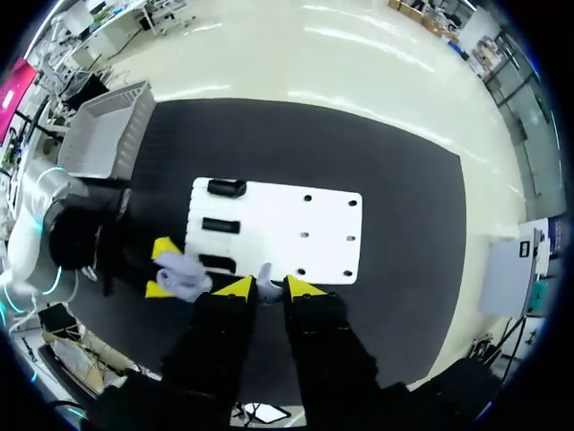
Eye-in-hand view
Prompt: In three-dimensional space, how far apart are point x=359, y=246 and point x=287, y=80?
[1] 19 centimetres [2] 36 centimetres
Response: [2] 36 centimetres

Prompt: Need the camera-distance difference: point x=152, y=107 minus point x=213, y=269. Roughly is fine.
Response: 5 centimetres.

Prompt: From this vantage point, how far off is point x=359, y=246?
[1] 16 centimetres [2] 5 centimetres [3] 9 centimetres [4] 30 centimetres
Response: [4] 30 centimetres

Prompt: What is the distance between the camera and point x=192, y=253?
[1] 41 centimetres [2] 29 centimetres
Response: [2] 29 centimetres

Prompt: Is it more than 20 centimetres from the camera to point x=168, y=161?
[1] Yes [2] No
Response: [1] Yes

Prompt: What's the depth to point x=287, y=80?
[1] 9 centimetres [2] 18 centimetres [3] 34 centimetres [4] 64 centimetres
Response: [3] 34 centimetres

